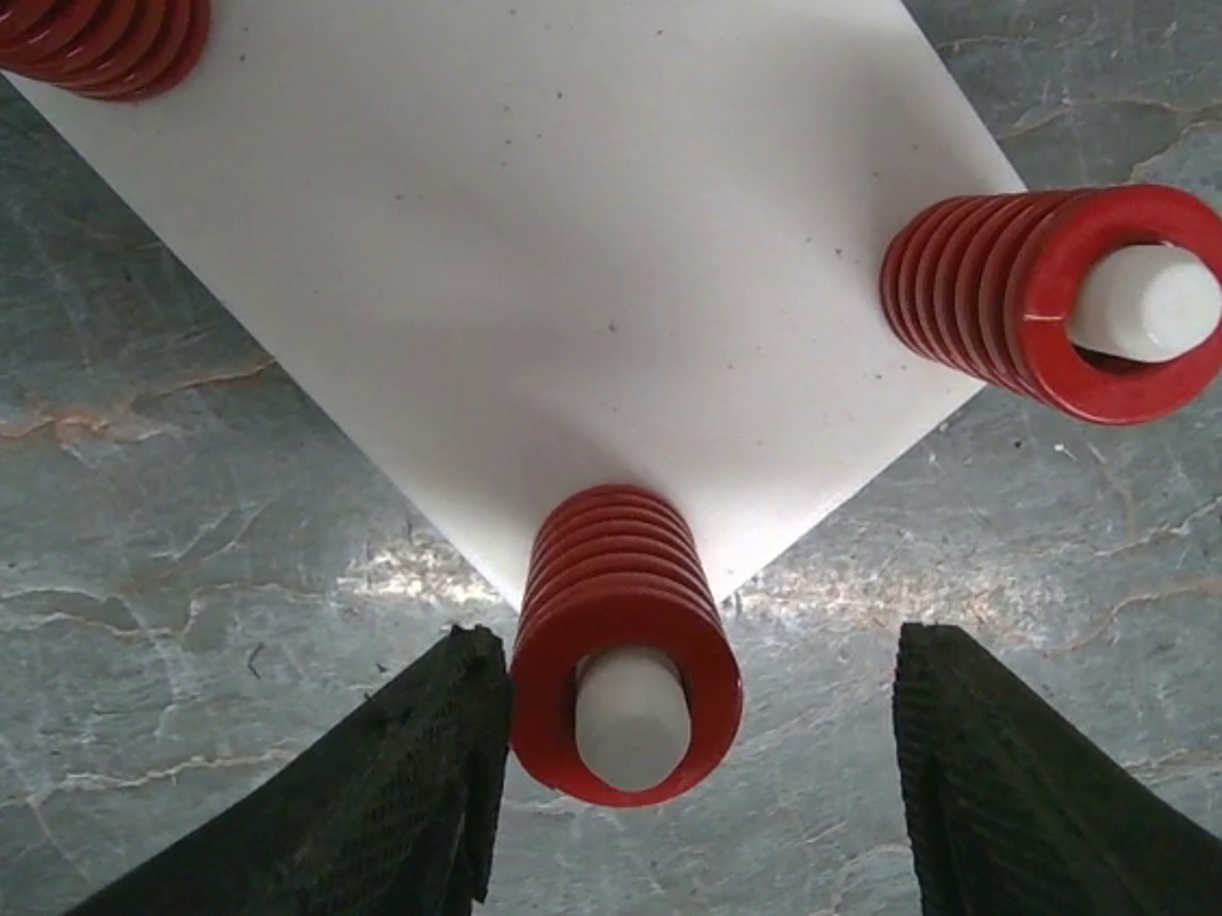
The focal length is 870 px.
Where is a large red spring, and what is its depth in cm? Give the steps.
Pixel: (982, 283)
Opposite edges: (1056, 191), (1071, 414)
Apparent span = √((1071 − 1056)² + (414 − 191)²) = 224 px
True span ≈ 2.9 cm
Depth = focal length × true span / apparent span = 870 × 2.9 / 224 = 11.3 cm
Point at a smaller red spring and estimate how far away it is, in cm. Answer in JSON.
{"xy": [615, 582], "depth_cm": 11.3}
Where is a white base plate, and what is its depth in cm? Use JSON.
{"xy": [548, 166], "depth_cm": 14.3}
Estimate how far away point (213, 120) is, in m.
0.135
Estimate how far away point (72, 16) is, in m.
0.106
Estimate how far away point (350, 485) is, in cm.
16.4
